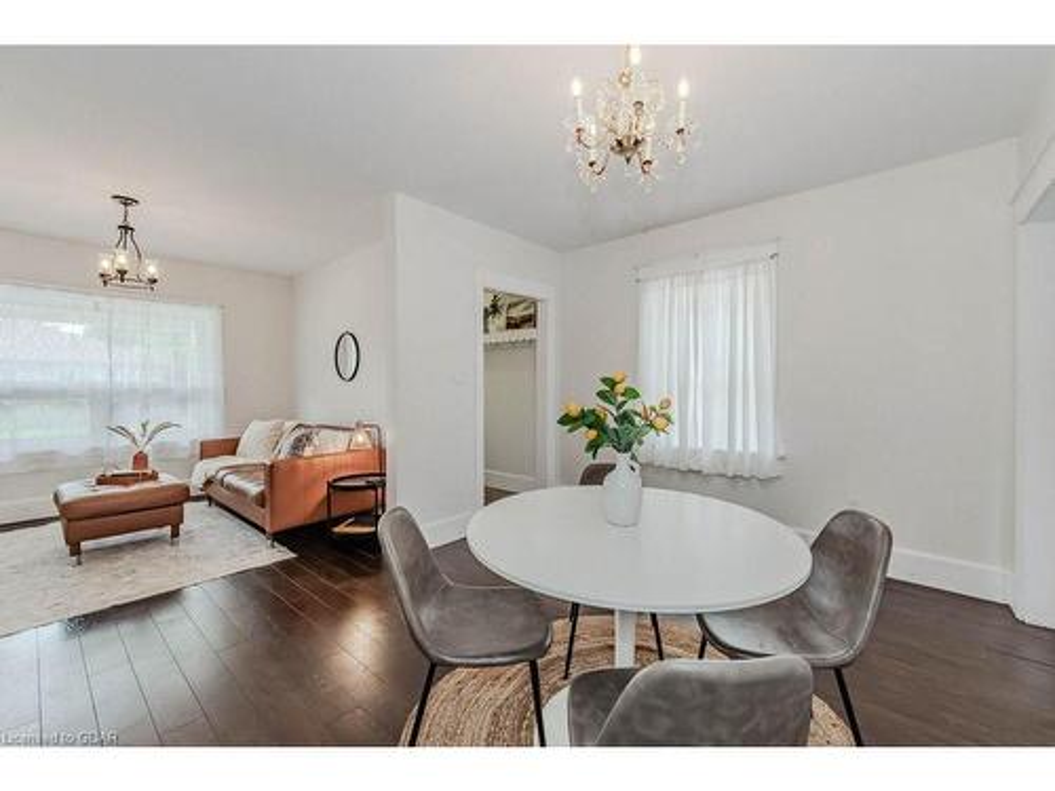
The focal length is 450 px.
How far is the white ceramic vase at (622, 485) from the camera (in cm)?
159.4
